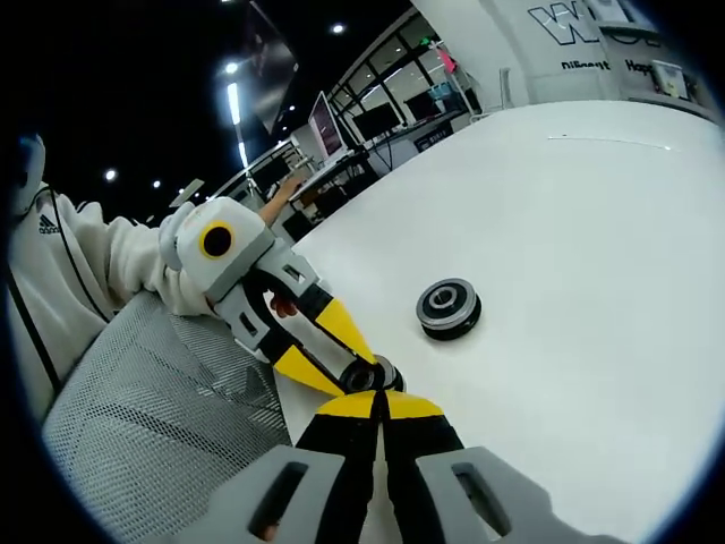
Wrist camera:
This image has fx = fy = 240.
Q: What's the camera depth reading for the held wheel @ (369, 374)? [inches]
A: I'd say 5.3 inches.
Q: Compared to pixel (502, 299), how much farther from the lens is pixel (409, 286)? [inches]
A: Approximately 2.7 inches.
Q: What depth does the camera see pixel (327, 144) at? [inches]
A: About 31.1 inches from the camera.
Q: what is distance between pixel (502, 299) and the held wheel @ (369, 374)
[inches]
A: Around 3.9 inches, point to point.
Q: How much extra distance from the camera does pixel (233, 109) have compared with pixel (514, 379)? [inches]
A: by 81.2 inches
